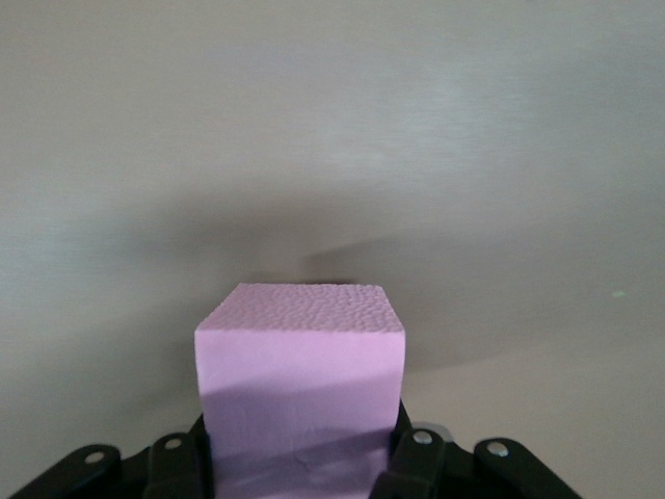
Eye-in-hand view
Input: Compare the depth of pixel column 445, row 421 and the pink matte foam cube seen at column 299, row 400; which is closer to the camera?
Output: the pink matte foam cube seen at column 299, row 400
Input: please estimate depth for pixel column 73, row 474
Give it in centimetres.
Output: around 9.8 cm
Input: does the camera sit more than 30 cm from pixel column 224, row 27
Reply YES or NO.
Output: NO
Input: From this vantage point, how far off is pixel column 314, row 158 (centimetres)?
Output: around 19.1 cm
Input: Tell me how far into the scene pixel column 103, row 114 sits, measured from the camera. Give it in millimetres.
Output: around 186 mm
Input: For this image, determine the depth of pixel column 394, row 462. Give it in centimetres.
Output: around 10.1 cm
